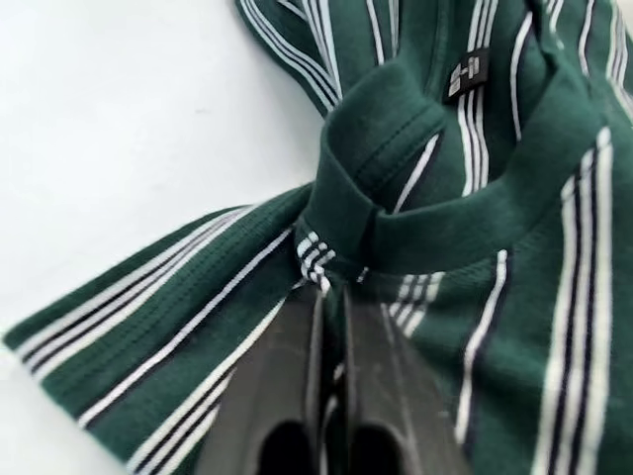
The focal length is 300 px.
Could you estimate how far the small dark label at x=465, y=73 is from the camera, in millimetres? Reply in plain English.
Depth: 100 millimeters.
dist the small dark label at x=465, y=73 to the collar at x=435, y=218, in millimetres? Reply in plain English.
I get 57 millimeters.
What's the z-distance of the spot at pixel x=603, y=449 from the camera, in millimetres? Reply in plain English.
Close to 61 millimeters.
How much farther from the viewer is the spot at pixel x=135, y=142 than the collar at x=435, y=218, in millimetres? Reply in plain English.
Around 31 millimeters, I think.
